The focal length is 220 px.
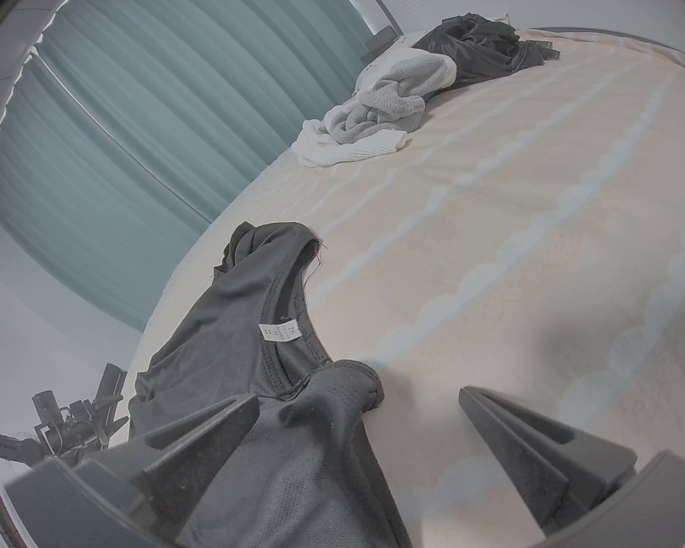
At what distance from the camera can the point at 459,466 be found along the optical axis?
2.48 inches

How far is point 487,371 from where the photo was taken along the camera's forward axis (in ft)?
0.260

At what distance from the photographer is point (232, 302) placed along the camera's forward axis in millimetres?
269

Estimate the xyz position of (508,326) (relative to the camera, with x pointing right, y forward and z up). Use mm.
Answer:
(76, 84, -24)

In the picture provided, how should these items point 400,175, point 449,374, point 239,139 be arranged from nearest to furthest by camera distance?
point 449,374, point 400,175, point 239,139

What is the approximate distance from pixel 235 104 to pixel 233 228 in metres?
1.120

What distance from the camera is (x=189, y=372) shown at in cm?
24.5

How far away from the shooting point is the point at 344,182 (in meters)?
0.290

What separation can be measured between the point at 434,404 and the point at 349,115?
0.379 metres

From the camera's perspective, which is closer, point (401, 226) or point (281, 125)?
point (401, 226)

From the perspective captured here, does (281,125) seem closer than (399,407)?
No

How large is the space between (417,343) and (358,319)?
4.5 cm

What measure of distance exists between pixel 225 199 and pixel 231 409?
1705 mm

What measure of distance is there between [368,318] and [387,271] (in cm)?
3.7

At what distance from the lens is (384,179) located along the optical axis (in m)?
0.231

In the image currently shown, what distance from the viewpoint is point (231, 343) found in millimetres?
213

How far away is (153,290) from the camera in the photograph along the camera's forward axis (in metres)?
1.717

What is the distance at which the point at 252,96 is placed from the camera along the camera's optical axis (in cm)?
111.9

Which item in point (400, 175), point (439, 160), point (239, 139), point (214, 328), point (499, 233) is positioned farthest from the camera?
point (239, 139)

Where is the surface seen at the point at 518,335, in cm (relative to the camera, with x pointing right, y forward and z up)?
(7.8, 7.9, -2.7)

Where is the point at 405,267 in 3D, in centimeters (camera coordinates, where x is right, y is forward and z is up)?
(4.2, 14.4, 0.5)

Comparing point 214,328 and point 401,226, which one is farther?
point 214,328

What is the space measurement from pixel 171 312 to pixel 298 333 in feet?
2.164
